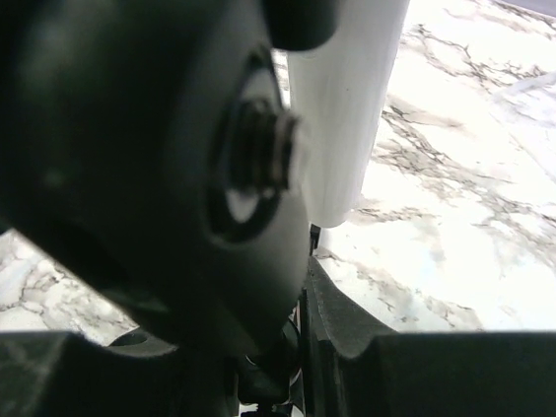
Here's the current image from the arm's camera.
(1) Which is nearer to the camera, would you say: the point at (45, 303) or the black mount at (168, 154)?
Solution: black mount at (168, 154)
(2) What's the distance to the point at (339, 103) from the camera position (cm)? Digits only.
Solution: 11.5
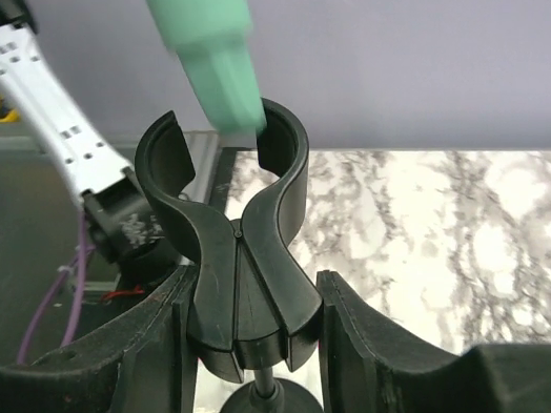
(3) Which is nearer to the camera, would you say: the point at (420, 363) or the clip at (245, 248)?
Solution: point at (420, 363)
(4) What's the distance to the point at (365, 332) from the camera position (cm)? Digits only.
Solution: 8.5
